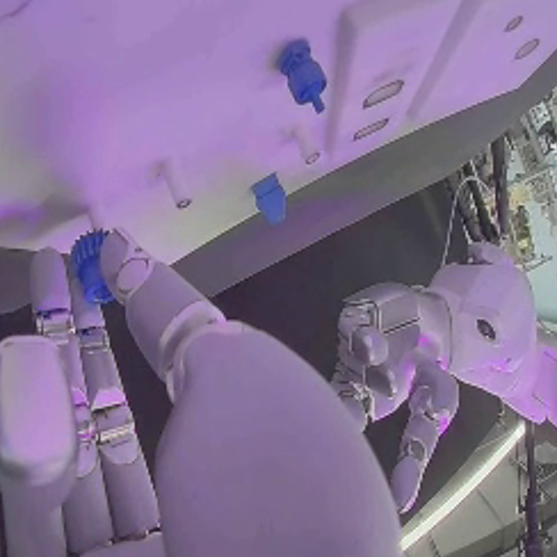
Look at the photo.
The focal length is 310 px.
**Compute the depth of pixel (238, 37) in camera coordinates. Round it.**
9 centimeters

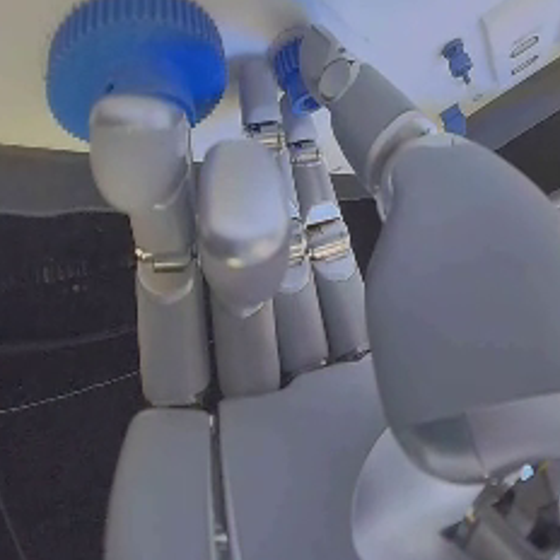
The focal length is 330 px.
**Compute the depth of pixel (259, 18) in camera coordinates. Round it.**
10 centimeters

